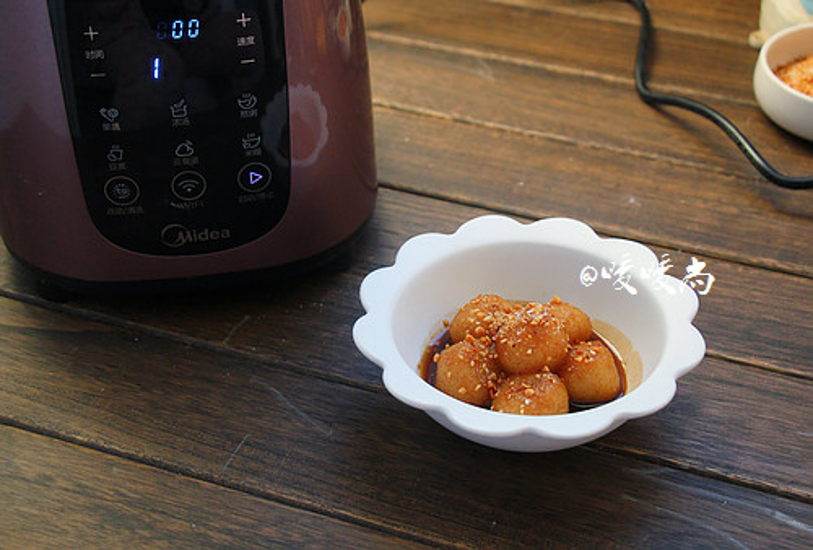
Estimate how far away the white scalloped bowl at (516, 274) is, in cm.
50.7
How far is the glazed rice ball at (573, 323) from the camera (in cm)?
50.0
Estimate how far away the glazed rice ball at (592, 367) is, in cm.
47.5
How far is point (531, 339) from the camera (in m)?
0.469
